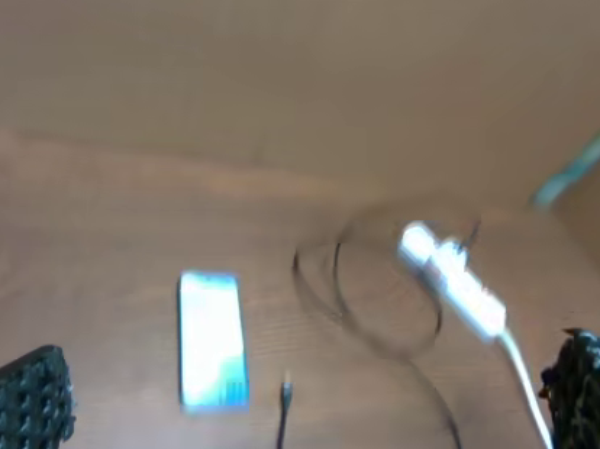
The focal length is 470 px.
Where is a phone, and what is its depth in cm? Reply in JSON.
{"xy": [213, 361], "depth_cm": 52.8}
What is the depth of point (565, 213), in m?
1.092
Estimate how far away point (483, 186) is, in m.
1.023
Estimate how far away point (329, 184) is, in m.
0.841
